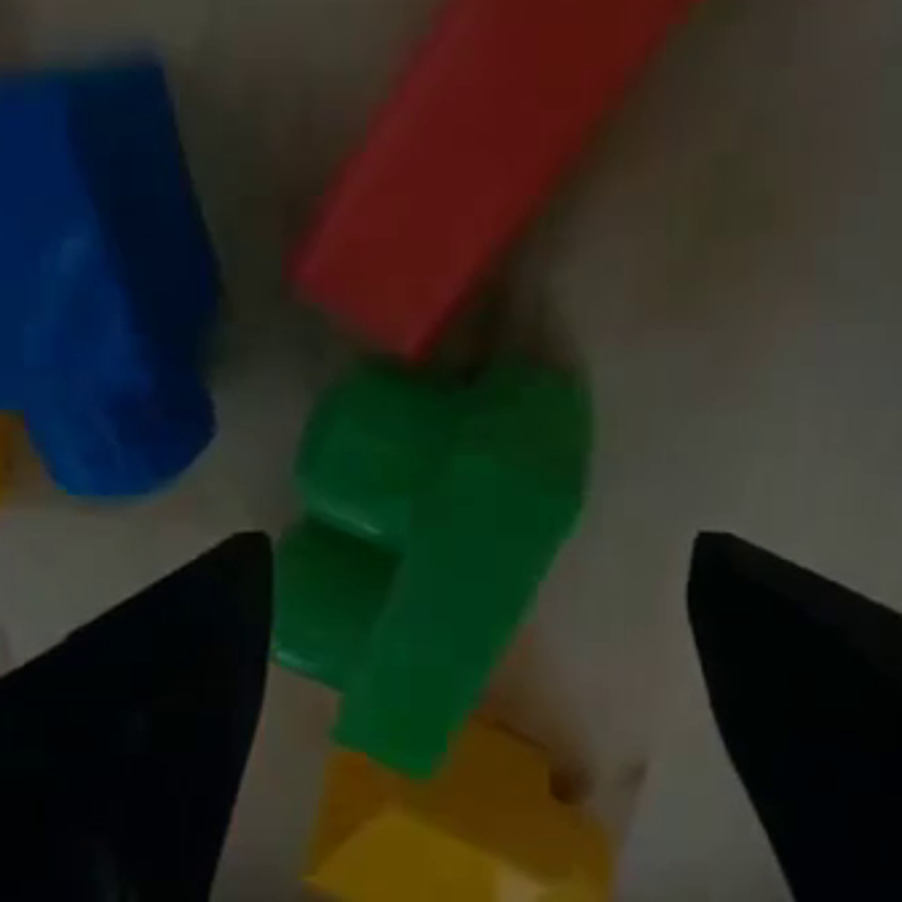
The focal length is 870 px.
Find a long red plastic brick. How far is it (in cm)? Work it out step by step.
Pixel: (491, 111)
Opposite edges: (418, 43), (580, 161)
Apparent size = sqrt((580 - 418)^2 + (161 - 43)^2) = 200 px
Actual size: about 2.6 cm
Depth = focal length * actual size / apparent size = 870 * 2.6 / 200 = 11.3 cm
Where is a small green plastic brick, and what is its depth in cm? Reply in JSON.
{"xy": [437, 542], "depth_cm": 12.6}
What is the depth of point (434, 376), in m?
0.142
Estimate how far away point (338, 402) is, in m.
0.137
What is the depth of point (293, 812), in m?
0.208
